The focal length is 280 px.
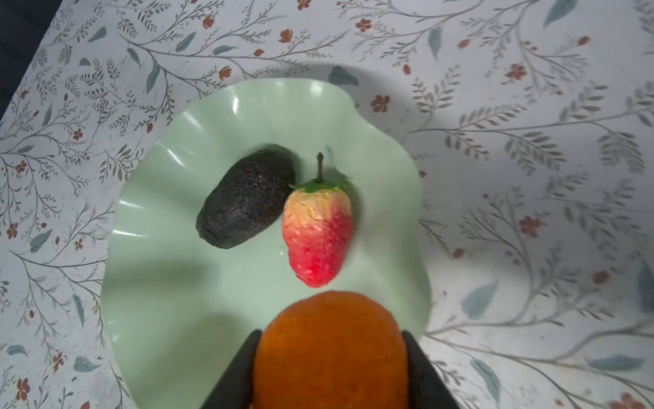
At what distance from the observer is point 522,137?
0.676ft

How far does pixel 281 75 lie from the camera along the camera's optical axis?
27.6 centimetres

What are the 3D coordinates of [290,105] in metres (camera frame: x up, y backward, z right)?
(0.068, -0.202, -0.026)

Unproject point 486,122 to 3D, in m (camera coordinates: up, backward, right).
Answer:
(0.061, -0.215, 0.125)

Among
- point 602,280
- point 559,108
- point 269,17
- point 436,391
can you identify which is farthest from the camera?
point 269,17

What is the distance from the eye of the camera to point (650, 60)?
7.52 inches

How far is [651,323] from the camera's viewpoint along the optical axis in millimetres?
169

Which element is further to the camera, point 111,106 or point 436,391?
point 111,106

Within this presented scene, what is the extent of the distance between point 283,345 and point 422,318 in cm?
10.1

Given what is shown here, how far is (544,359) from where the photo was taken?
0.181 metres

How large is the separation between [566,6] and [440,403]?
0.956 ft

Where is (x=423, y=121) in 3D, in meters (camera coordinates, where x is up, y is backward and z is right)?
(0.065, -0.229, 0.080)

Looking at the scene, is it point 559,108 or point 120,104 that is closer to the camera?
point 559,108

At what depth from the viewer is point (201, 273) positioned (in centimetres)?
24.3

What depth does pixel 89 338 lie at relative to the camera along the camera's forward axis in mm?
280

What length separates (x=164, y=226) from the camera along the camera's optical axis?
0.753 feet

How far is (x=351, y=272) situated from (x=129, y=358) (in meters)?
0.159

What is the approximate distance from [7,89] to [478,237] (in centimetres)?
65.5

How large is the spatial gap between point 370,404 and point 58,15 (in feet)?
1.977

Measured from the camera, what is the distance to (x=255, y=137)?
228 mm

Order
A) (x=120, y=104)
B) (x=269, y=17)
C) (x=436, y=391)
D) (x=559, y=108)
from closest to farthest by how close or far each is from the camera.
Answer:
(x=436, y=391)
(x=559, y=108)
(x=269, y=17)
(x=120, y=104)

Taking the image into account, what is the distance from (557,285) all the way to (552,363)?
0.045 meters

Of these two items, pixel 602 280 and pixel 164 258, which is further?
pixel 164 258
